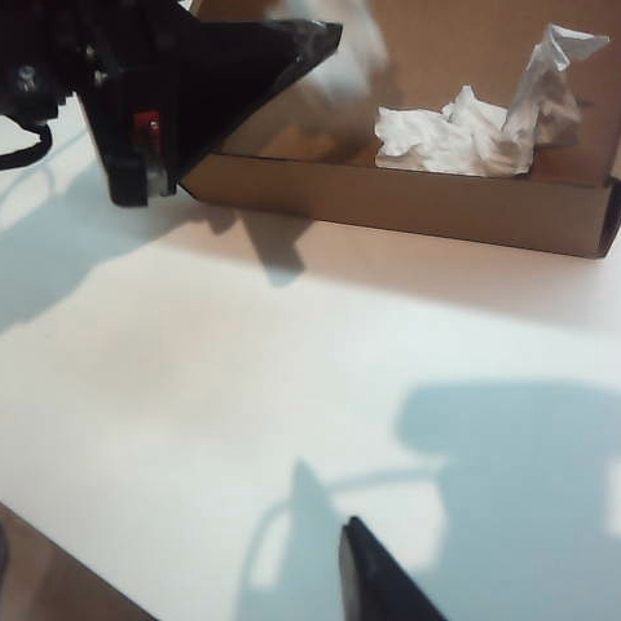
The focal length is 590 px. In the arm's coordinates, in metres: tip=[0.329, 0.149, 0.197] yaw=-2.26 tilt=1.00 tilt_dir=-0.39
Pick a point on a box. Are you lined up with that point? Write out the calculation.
Box: at (289, 142)
Going straight down, the gripper lands at: (386, 549)
Error right in the image ≈ -0.034 m
Error up in the image ≈ 0.204 m
Image right, in the arm's axes = (cos(yaw), sin(yaw)) = (cos(-2.26), sin(-2.26)) = (-0.636, -0.772)
Image up, in the arm's axes = (-sin(yaw), cos(yaw)) = (0.772, -0.636)
Move = error right * image right + error up * image up = -0.034 * (-0.636, -0.772) + 0.204 * (0.772, -0.636) = (0.179, -0.103) m
Target = tip + move = (0.329, 0.149) + (0.179, -0.103) = (0.508, 0.046) m
Length of the move = sqrt(0.179^2 + (-0.103)^2) = 0.207 m
Lined up (within 0.02 m)? 0.207 >= 0.02, so no
